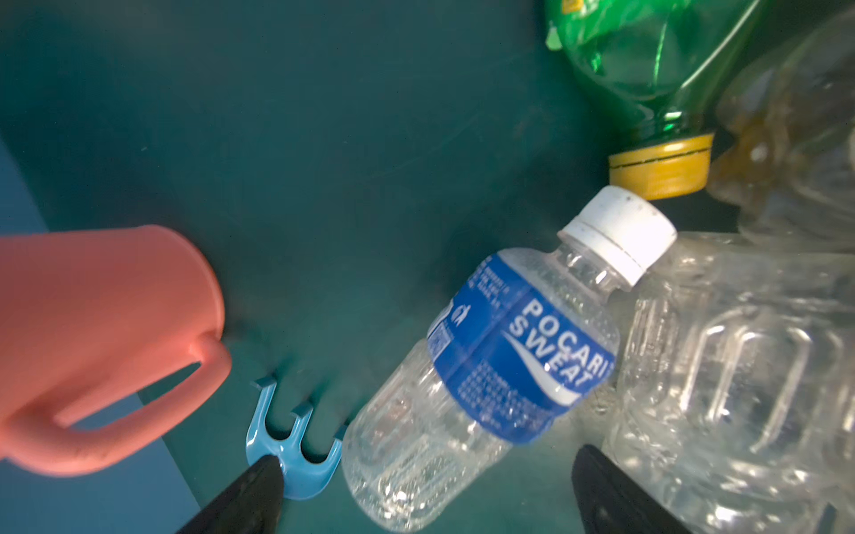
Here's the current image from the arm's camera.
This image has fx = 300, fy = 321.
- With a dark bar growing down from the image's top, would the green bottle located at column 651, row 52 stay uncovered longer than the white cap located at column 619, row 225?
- No.
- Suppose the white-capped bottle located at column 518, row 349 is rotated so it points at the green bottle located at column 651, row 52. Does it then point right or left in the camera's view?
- Right.
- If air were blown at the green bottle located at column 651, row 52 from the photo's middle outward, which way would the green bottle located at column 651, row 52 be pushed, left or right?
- Right.
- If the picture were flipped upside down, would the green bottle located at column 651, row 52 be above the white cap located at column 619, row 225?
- No.
